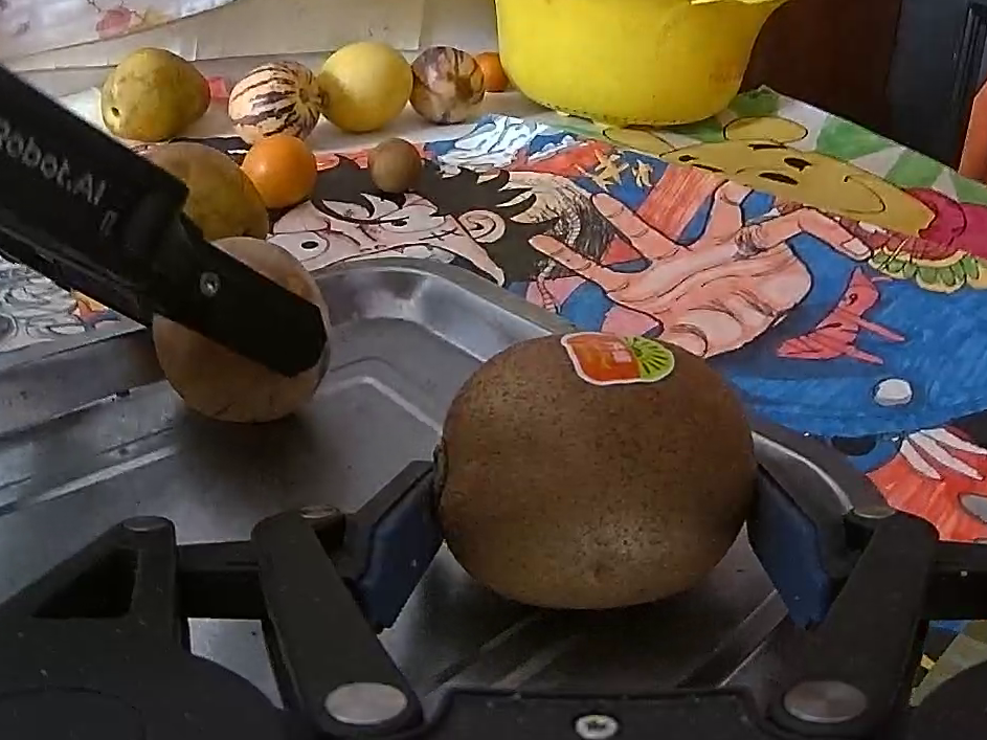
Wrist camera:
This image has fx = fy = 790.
Of the yellow bowl at (620, 51) and the brown kiwi at (585, 495), which is smaller once you account for perspective?
Answer: brown kiwi
To reach the brown kiwi at (585, 495), which is stationary, would the round tan fruit at (224, 387) move closer to the camera or farther from the camera?
Answer: closer
If the round tan fruit at (224, 387) stays put, which way does the yellow bowl at (620, 51) go to reach it, right or left?
Answer: left
can you tell me if the yellow bowl at (620, 51) is down or up from the round tan fruit at (224, 387) in the picture?
Answer: up
depth check: moving the round tan fruit at (224, 387) to the yellow bowl at (620, 51), does it go closer to the camera or farther from it?
Answer: farther
in this photo, which way does the round tan fruit at (224, 387) have to slide to end up at the brown kiwi at (585, 495): right or left?
Answer: right
